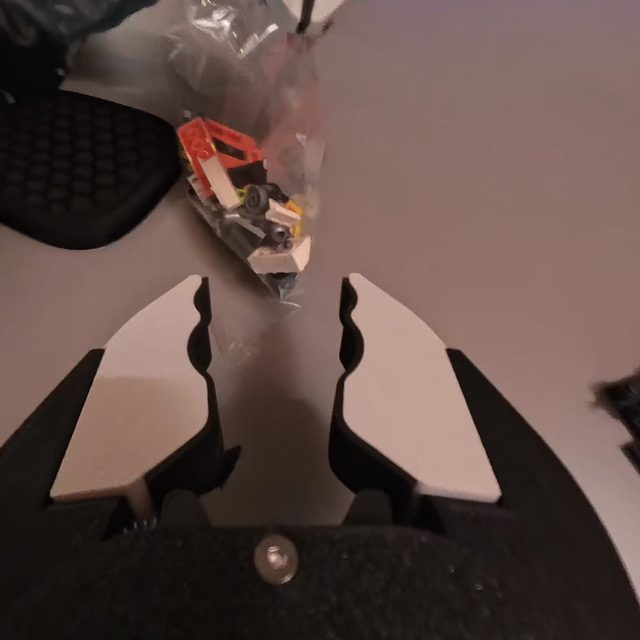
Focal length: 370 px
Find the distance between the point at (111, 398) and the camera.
7.4 cm
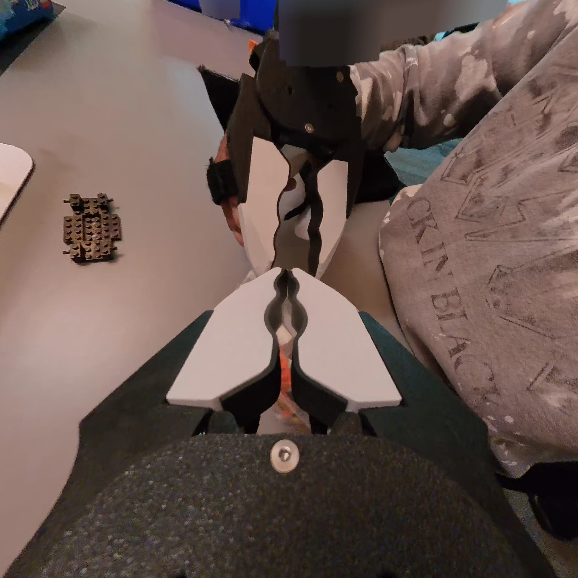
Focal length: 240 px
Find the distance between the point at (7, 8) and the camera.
32.2 cm
